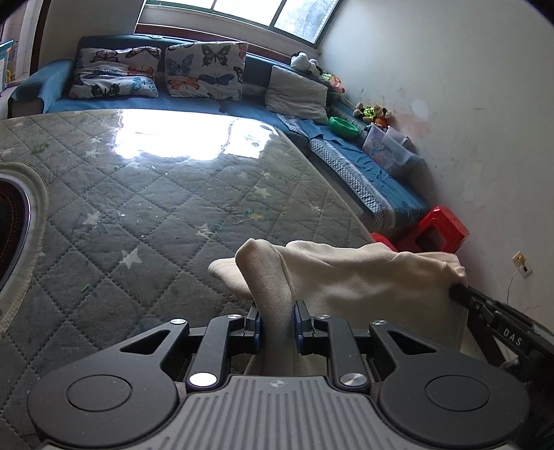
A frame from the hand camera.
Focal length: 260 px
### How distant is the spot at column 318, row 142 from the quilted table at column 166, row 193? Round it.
approx. 158 centimeters

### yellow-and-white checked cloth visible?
no

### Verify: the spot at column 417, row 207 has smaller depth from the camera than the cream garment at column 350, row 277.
no

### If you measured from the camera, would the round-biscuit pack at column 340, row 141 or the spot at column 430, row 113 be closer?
round-biscuit pack not found

